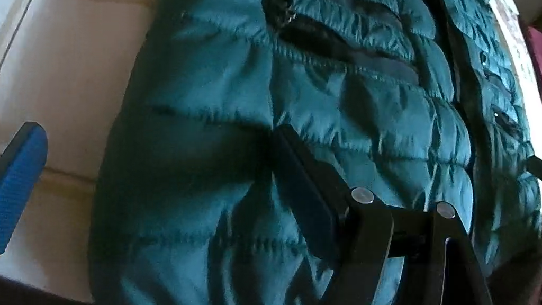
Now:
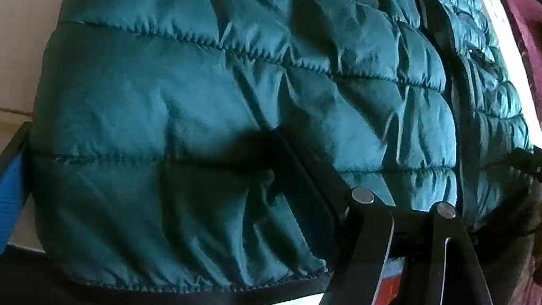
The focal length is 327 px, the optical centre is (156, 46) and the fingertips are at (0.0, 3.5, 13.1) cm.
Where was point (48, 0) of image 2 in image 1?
[109, 68]
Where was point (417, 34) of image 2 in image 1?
[450, 111]
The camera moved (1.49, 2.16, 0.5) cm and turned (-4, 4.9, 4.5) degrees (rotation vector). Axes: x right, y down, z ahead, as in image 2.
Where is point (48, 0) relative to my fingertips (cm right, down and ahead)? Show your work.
In image 1: (109, 68)
Lens distortion: small
With the camera's turn undone = (109, 68) rotated by (4, -4.9, -4.5) degrees = (81, 50)
Parallax in y = 50 - 0 = 50 px
Pixels from centre = 50 - 46 = 4 px
Depth = (focal length * move down - pixels from centre * move ahead) / parallax = (327 * 2.16 - 4 * 0.5) / 50 = (706.32 - 2) / 50 = 704.32 / 50 = 14.1 cm
Right of the camera: about -4.9 cm
Down from the camera: about -2.1 cm
From the fingertips = (right, down, depth) - fingertips = (-4.9, -2.1, 14.1) - (0.0, 3.5, 13.1) = (-4.9, -5.6, 1.0) cm
Between the fingers? no
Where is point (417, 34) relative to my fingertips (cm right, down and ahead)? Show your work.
In image 1: (450, 111)
Lens distortion: too large to triangulate
Depth: about 13.9 cm
Right of the camera: about 14.5 cm
Down from the camera: about -0.7 cm
From the fingertips = (right, down, depth) - fingertips = (14.5, -0.7, 13.9) - (0.0, 3.5, 13.1) = (14.5, -4.2, 0.8) cm
Between the fingers? no
